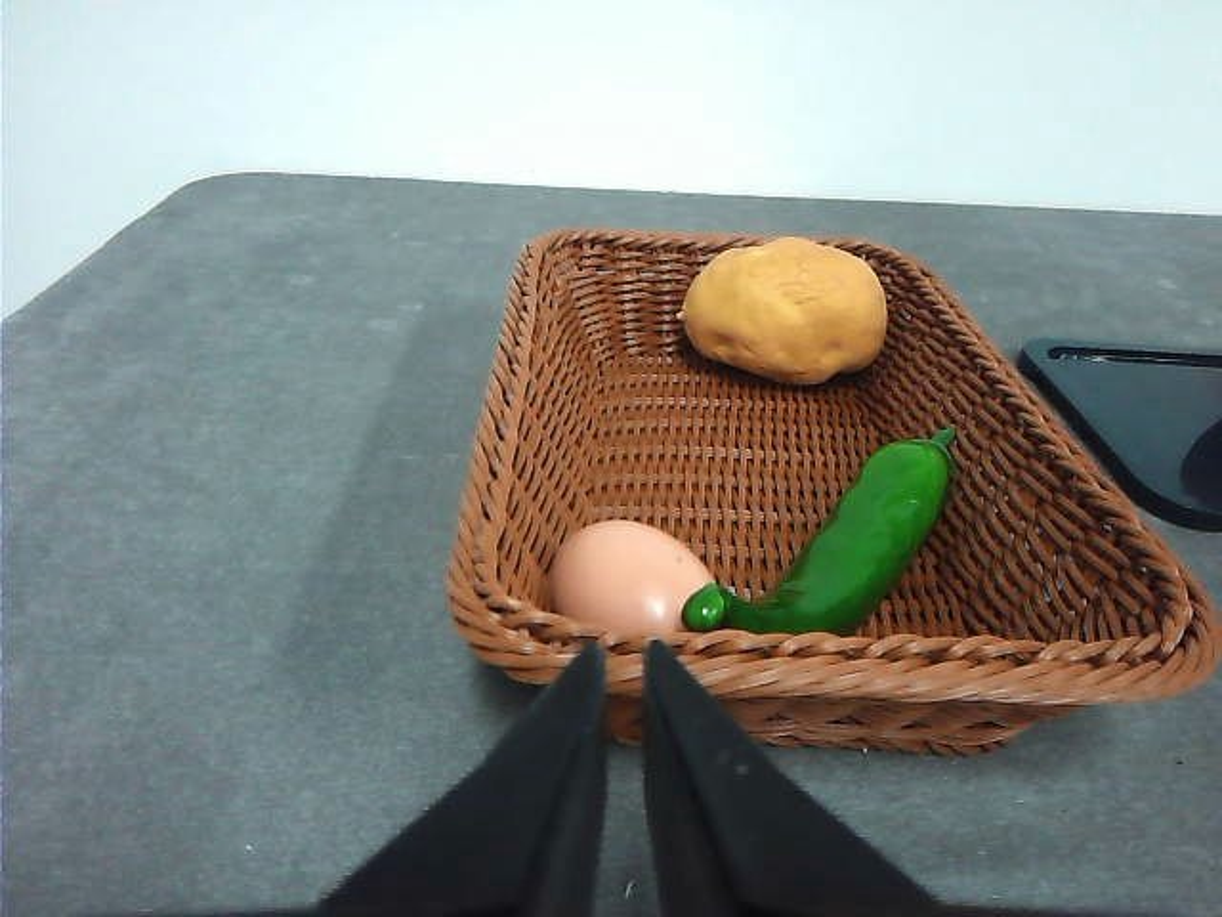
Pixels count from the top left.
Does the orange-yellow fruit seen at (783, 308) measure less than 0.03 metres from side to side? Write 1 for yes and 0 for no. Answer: 0
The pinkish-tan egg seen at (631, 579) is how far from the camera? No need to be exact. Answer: 24 centimetres.
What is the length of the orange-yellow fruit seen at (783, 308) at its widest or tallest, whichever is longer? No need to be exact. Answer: 9 centimetres.
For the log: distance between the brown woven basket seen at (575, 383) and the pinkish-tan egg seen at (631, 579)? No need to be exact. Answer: 16 centimetres.
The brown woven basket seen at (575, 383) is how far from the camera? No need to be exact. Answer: 38 centimetres.
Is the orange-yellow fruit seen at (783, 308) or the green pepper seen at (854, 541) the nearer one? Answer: The green pepper.
